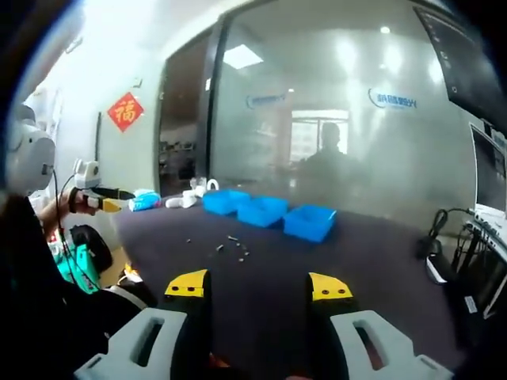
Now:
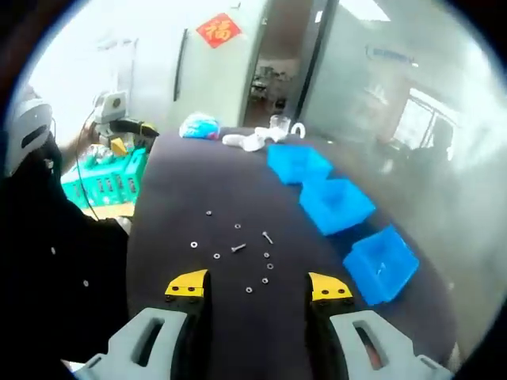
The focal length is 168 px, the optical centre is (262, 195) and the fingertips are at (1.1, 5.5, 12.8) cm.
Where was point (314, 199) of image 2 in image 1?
[249, 211]
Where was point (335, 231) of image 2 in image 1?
[270, 222]
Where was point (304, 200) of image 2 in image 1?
[241, 216]
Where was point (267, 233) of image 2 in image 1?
[231, 236]
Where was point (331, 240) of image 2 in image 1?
[270, 228]
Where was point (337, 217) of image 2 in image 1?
[270, 213]
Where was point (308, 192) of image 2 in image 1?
[242, 210]
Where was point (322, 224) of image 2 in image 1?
[260, 222]
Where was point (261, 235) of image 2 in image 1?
[227, 239]
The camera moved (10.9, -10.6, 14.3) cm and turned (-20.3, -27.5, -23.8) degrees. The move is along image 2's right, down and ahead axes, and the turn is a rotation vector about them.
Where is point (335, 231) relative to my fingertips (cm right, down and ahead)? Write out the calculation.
Match in image 1: (270, 222)
Lens distortion: small
Corrected for the turn = (270, 222) rotated by (20.3, 27.5, 23.8) degrees = (357, 182)
Shift in y = 182 - 231 = -49 px
Pixels from centre = 182 - 195 = -13 px
Depth = (focal length * move down - pixels from centre * move ahead) / shift = (168 * (-10.6) - (-13) * 14.3) / (-49) = (-1780.8 - (-185.9)) / (-49) = -1594.9 / (-49) = 32.5 cm
Right of the camera ≈ 15.3 cm
Down from the camera ≈ 7.6 cm
Offset = (right, down, depth) - fingertips = (15.3, 7.6, 32.5) - (1.1, 5.5, 12.8) = (14.2, 2.1, 19.7) cm
Between the fingers? no
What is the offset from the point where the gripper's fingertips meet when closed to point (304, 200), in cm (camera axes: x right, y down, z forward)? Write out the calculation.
Match in image 1: (241, 216)
Lens distortion: small
Corrected for the turn = (241, 216) rotated by (20.3, 27.5, 23.8) degrees = (329, 163)
Shift in y = 163 - 200 = -37 px
Pixels from centre = 163 - 195 = -32 px
Depth = (focal length * move down - pixels from centre * move ahead) / shift = (168 * (-10.6) - (-32) * 14.3) / (-37) = (-1780.8 - (-457.6)) / (-37) = -1323.2 / (-37) = 35.8 cm
Right of the camera ≈ 9.2 cm
Down from the camera ≈ 1.1 cm
Offset = (right, down, depth) - fingertips = (9.2, 1.1, 35.8) - (1.1, 5.5, 12.8) = (8.1, -4.4, 23.0) cm
Between the fingers? no
